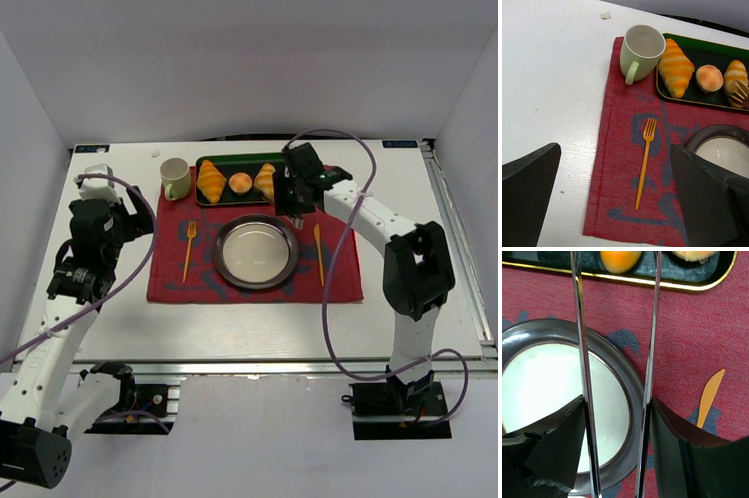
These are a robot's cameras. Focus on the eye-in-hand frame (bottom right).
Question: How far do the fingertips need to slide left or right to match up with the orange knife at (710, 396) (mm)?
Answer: Estimate: 102mm right.

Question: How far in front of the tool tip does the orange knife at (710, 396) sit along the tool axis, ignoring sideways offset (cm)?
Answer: Looks like 4.8cm.

